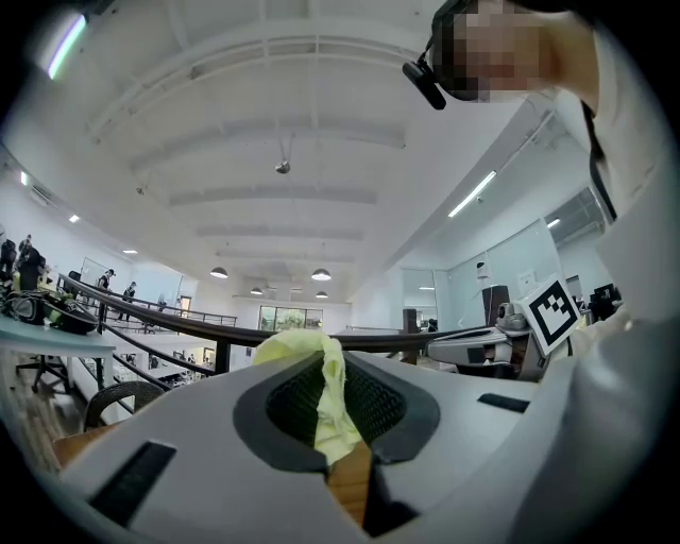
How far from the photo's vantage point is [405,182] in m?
2.27

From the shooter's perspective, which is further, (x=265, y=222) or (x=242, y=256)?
(x=242, y=256)

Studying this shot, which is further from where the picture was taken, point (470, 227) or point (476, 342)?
point (470, 227)

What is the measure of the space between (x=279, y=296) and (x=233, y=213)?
12.953 ft

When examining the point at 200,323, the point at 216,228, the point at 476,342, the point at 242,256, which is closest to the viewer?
the point at 476,342

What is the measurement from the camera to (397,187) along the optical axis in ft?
8.36

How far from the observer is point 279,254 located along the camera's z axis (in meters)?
5.69

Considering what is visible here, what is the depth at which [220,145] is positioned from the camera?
1.90 metres

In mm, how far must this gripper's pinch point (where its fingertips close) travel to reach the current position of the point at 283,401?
60

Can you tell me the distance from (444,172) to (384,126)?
1.38 meters

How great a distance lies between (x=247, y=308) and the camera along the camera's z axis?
21.926 feet

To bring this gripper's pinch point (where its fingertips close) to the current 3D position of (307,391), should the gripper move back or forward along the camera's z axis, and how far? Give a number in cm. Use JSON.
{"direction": "back", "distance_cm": 3.2}

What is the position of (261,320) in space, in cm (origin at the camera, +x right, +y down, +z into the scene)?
(-343.9, 215.2, 666.2)

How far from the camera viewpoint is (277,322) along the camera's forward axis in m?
6.67

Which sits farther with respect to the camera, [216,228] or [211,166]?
[216,228]

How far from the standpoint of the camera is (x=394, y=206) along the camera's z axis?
2.70 metres

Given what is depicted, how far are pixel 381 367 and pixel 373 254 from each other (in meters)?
4.05

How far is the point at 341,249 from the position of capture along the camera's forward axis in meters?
5.46

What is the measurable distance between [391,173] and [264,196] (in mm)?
2777

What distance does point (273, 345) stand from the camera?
107mm

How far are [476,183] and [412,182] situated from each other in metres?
1.05

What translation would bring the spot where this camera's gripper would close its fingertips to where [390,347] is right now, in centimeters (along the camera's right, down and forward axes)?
(24.2, 31.1, 60.2)

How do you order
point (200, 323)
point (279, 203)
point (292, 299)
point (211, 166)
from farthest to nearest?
point (292, 299) → point (279, 203) → point (211, 166) → point (200, 323)

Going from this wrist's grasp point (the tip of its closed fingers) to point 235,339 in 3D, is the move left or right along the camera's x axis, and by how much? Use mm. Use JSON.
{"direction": "left", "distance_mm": 490}

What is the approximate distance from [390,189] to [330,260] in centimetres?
352.1

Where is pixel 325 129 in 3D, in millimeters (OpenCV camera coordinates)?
(-198, -2212, 1982)

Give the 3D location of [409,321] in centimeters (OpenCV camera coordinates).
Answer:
(107.9, 74.5, 227.1)
